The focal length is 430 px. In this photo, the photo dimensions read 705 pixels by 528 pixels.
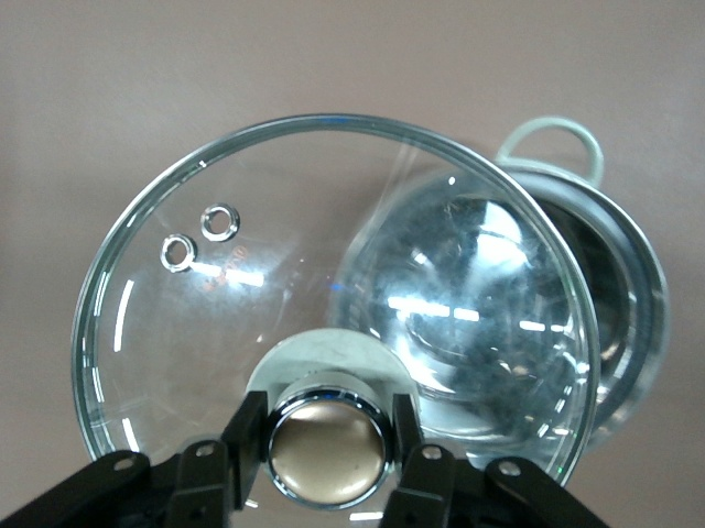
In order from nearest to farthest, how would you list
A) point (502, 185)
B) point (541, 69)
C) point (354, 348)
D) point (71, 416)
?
point (354, 348) < point (502, 185) < point (541, 69) < point (71, 416)

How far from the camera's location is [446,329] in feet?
0.867

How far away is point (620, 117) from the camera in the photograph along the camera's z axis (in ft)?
1.294

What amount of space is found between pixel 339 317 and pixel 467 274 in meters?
0.096

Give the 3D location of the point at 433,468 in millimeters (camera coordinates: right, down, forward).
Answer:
(20, 51, 109)

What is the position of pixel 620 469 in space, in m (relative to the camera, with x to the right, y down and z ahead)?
(0.289, 0.219, 0.462)

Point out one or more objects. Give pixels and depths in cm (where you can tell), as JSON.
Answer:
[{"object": "pot", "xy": [629, 297], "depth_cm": 31.0}, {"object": "lid", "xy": [275, 275]}]

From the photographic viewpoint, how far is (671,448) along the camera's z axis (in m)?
0.452

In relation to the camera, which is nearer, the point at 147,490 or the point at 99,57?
the point at 147,490

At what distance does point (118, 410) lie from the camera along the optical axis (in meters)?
0.214

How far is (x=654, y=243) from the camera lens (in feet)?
1.357

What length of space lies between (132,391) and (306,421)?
134 mm

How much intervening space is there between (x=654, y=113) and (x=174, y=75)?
18.00 inches

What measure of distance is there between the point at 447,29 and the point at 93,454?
0.418m

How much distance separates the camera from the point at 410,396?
0.154 metres

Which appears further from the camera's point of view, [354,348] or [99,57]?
[99,57]

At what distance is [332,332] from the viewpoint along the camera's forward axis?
0.537ft

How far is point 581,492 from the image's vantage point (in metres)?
0.471
